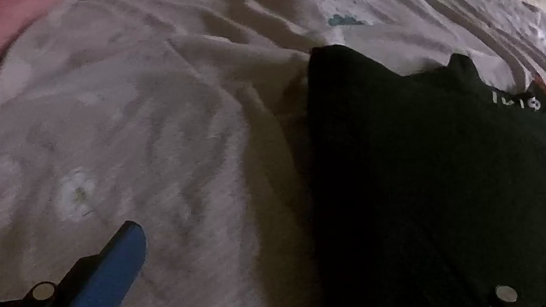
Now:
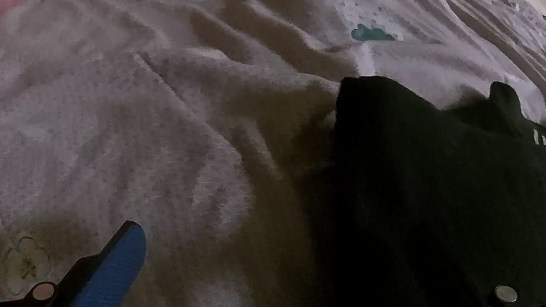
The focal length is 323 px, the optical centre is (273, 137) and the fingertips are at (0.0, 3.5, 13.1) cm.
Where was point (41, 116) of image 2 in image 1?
[89, 86]
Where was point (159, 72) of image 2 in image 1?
[181, 52]
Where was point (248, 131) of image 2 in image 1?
[246, 89]
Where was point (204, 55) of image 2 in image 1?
[215, 39]
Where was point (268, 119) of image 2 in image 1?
[259, 82]
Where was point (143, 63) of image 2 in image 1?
[169, 47]
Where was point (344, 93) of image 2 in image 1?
[312, 61]
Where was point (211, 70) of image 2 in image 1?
[220, 49]
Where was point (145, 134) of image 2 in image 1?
[172, 94]
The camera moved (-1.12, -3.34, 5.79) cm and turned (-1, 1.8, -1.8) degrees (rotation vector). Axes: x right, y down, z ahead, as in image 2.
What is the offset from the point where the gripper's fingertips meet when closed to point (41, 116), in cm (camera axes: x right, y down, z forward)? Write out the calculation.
Match in image 1: (89, 86)
Lens distortion: too large to triangulate
Depth by eye ≈ 14.6 cm
Right of the camera ≈ -13.0 cm
Down from the camera ≈ -1.1 cm
Offset = (right, down, depth) - fingertips = (-13.0, -1.1, 14.6) - (0.0, 3.5, 13.1) = (-13.0, -4.6, 1.5) cm
Is that point where the fingertips would close? no
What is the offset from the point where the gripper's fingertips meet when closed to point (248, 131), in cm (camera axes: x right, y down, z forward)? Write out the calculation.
Match in image 1: (246, 89)
Lens distortion: small
Corrected for the turn = (246, 89) rotated by (1, -1.8, 1.8) degrees = (237, 82)
Shift in y = 82 - 131 = -49 px
Pixels from centre = 82 - 137 = -55 px
Depth = (focal length × move down - pixels from centre × move ahead) / shift = (323 × (-3.34) - (-55) × 5.79) / (-49) = (-1078.82 - (-318.45)) / (-49) = -760.37 / (-49) = 15.5 cm
Right of the camera = (x - centre x) × depth / focal length = (248 - 273) × 15.5 / 323 = -1.2 cm
Down from the camera = (y - centre y) × depth / focal length = (131 - 137) × 15.5 / 323 = -0.3 cm
Offset = (right, down, depth) - fingertips = (-1.2, -0.3, 15.5) - (0.0, 3.5, 13.1) = (-1.2, -3.8, 2.4) cm
Is that point where the fingertips would close? no
